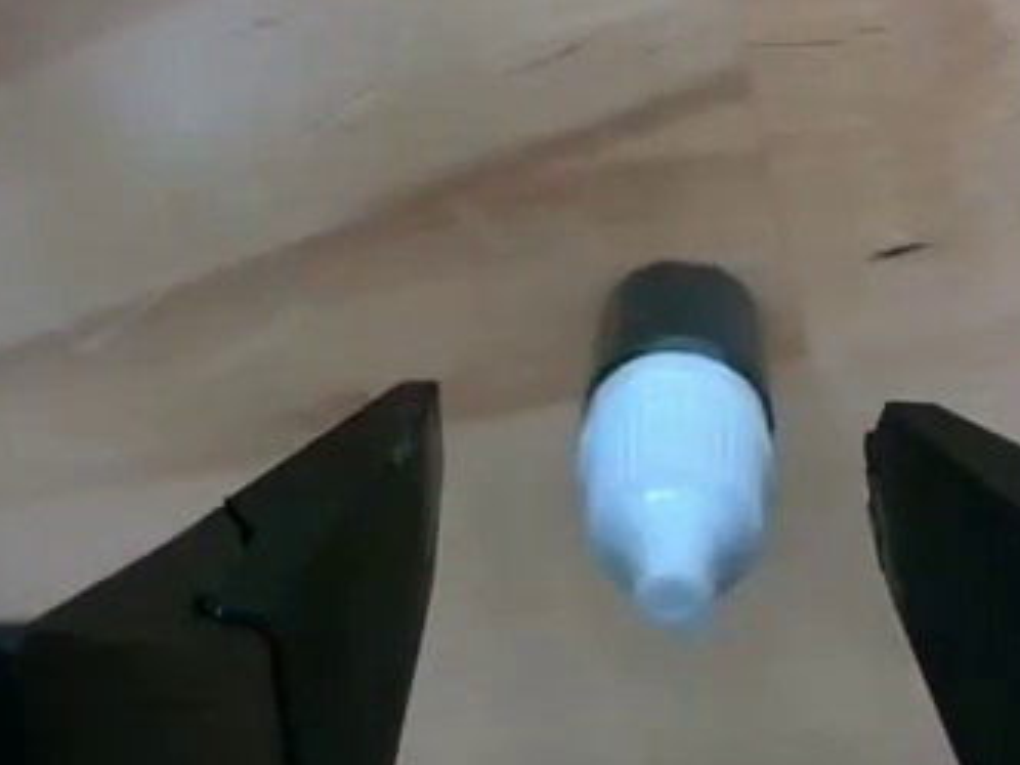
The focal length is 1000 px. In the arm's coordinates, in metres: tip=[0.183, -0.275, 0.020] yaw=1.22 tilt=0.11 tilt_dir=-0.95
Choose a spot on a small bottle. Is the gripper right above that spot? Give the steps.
Small bottle: at (683, 311)
Going straight down, the gripper lands at: (664, 370)
Offset right in the picture: about 0.002 m
Offset up in the picture: about 0.013 m
Picture right, in the arm's axes = (cos(yaw), sin(yaw)) = (cos(1.22), sin(1.22)) = (0.344, 0.939)
Picture up, in the arm's axes = (-sin(yaw), cos(yaw)) = (-0.939, 0.344)
Move = offset right * picture right + offset up * picture up = 0.002 * (0.344, 0.939) + 0.013 * (-0.939, 0.344) = (-0.012, 0.006) m
Goal = tip + move = (0.183, -0.275) + (-0.012, 0.006) = (0.171, -0.269) m
Length of the move = sqrt((-0.012)^2 + 0.006^2) = 0.013 m
Lined up (within 0.02 m)? 0.013 < 0.02, so yes
